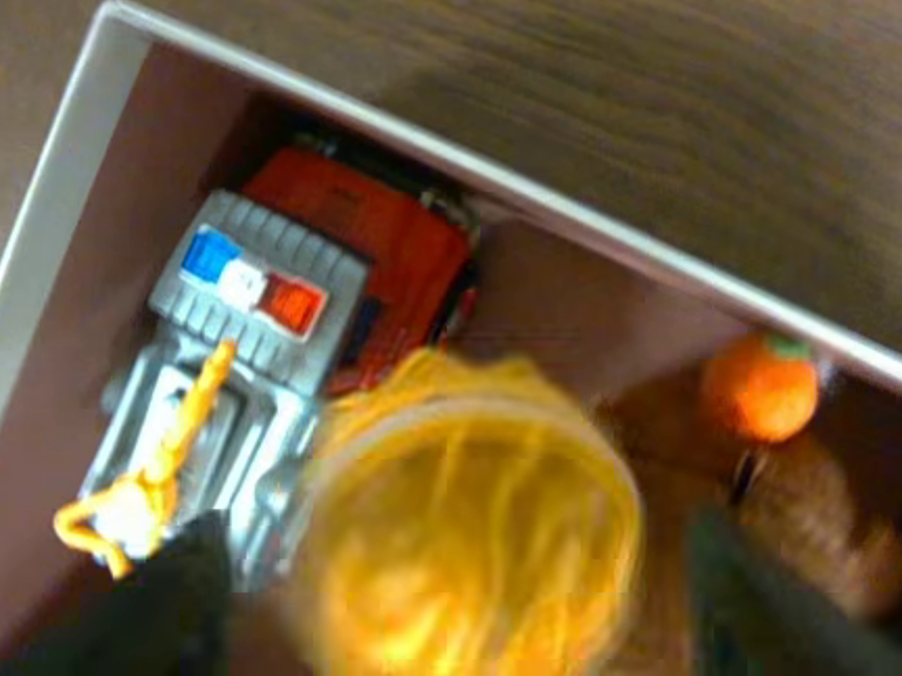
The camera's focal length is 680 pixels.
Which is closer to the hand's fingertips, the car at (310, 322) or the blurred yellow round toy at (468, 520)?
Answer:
The blurred yellow round toy.
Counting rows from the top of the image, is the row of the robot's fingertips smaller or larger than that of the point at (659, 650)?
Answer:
Smaller.
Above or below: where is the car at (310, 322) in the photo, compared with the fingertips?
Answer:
Above.
